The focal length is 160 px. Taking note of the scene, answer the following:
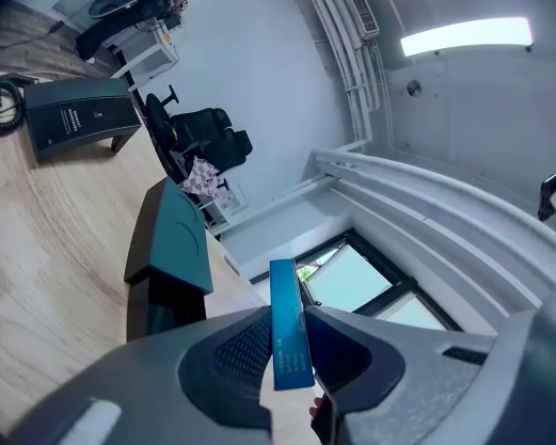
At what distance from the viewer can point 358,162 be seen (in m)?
1.51

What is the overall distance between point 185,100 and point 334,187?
2.40 m

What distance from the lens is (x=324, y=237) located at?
71.42 inches

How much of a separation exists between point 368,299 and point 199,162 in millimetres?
2322

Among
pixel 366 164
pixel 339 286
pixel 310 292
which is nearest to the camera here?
pixel 366 164

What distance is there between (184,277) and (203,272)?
2.59 inches

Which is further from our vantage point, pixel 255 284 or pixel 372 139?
pixel 372 139

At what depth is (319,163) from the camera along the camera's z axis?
8.036ft

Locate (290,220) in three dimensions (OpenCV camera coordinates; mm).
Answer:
(165, -29, 2081)

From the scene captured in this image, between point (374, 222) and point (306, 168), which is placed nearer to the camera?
point (374, 222)

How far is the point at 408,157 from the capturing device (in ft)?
6.18

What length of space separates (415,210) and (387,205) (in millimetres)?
393

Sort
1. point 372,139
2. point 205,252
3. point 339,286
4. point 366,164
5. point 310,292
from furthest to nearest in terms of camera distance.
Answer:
point 372,139 > point 310,292 > point 339,286 > point 366,164 > point 205,252

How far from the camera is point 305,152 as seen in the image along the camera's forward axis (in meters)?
2.45

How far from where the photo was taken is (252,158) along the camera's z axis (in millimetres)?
2288

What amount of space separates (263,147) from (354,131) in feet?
4.84

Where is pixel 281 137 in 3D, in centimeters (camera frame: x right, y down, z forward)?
(3.5, -127.3, 225.2)

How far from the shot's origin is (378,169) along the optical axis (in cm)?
126.5

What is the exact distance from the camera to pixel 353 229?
1.83 meters

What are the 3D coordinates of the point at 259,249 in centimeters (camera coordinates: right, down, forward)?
(-21.2, 30.7, 183.9)

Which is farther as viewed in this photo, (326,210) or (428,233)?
(326,210)

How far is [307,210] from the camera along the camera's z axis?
83.35 inches

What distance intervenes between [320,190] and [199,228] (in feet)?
7.46
